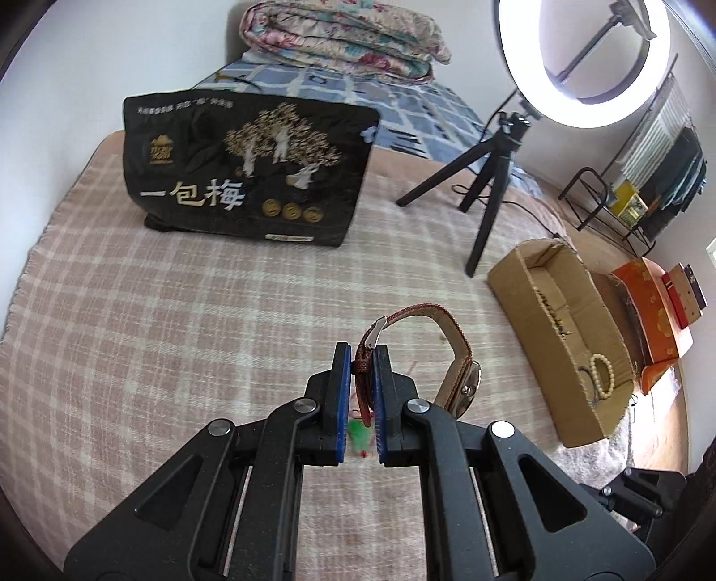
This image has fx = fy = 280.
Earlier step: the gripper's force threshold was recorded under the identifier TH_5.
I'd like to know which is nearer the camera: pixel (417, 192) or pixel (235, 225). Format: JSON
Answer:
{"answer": "pixel (235, 225)"}
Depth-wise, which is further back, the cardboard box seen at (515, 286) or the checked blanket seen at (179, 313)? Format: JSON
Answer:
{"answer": "cardboard box"}
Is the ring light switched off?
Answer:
No, the ring light is glowing brightly.
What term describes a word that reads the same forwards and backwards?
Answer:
Such a word is called a palindrome.
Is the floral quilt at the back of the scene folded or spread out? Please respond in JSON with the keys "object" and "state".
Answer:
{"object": "floral quilt", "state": "folded"}
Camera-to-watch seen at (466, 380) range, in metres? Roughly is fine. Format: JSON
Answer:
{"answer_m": 0.11}
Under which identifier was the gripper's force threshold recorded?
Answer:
The gripper's force threshold was recorded under the identifier TH_5.
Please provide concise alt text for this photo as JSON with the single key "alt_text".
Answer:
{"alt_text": "A black robotic gripper holds a wristwatch by its strap above a checked cloth, with a black printed package, a ring light on a tripod and a cardboard box nearby."}
